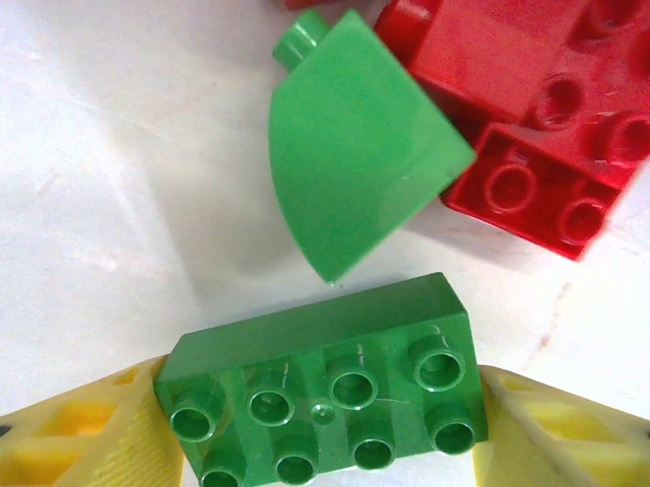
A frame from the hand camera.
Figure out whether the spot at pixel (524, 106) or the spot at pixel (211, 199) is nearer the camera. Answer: the spot at pixel (524, 106)
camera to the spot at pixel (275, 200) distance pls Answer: It's about 3.7 in away.
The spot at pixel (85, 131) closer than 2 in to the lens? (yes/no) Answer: No.
